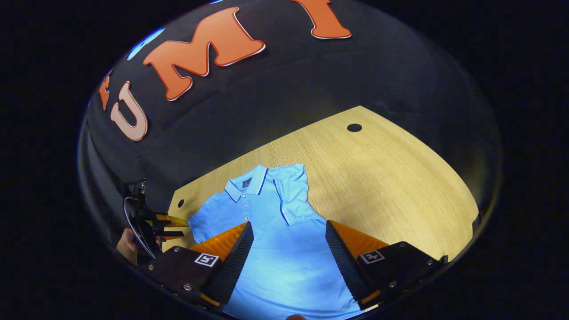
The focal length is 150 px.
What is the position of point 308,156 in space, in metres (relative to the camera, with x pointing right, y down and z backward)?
(0.069, -0.026, -0.432)

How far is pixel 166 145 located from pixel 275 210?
20.55 inches

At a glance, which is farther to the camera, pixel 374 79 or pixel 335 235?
pixel 374 79

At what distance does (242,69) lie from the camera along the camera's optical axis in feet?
0.981

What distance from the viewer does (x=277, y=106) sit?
0.439 m

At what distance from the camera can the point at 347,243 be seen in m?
0.089

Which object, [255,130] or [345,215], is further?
[255,130]

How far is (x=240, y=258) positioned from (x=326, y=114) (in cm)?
56.5

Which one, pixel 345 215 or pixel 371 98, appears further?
pixel 371 98

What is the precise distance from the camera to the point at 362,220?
0.761 ft

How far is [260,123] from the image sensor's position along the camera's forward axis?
18.88 inches

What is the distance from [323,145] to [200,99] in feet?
1.394

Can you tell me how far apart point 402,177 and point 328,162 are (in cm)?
20.8

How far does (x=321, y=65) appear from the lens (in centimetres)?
32.9

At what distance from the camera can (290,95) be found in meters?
0.410

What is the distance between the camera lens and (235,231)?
0.116 m

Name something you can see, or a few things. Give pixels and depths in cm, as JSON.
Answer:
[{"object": "wooden table", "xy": [391, 178], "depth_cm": 26.3}, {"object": "light blue polo shirt", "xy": [276, 231], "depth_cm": 28.5}, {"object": "sleeve", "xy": [291, 195], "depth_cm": 33.3}]

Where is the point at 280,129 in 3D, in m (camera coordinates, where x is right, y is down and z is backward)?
(-0.020, -0.149, -0.528)
